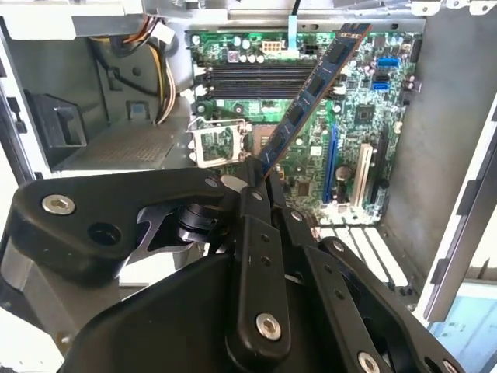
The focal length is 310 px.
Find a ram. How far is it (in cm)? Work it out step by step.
Position in the image: (311, 93)
Edges: (263, 161), (358, 24)
Size in the image = √((358 - 263)² + (161 - 24)²) = 167 px
Physical size ≈ 7.5 cm
Distance from the camera = focal length × physical size / size in the image = 310 × 7.5 / 167 = 13.9 cm
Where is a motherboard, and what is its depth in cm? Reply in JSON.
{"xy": [365, 102], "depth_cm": 34.9}
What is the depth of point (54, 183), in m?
0.075
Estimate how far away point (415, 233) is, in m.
0.343
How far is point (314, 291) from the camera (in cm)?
8.2
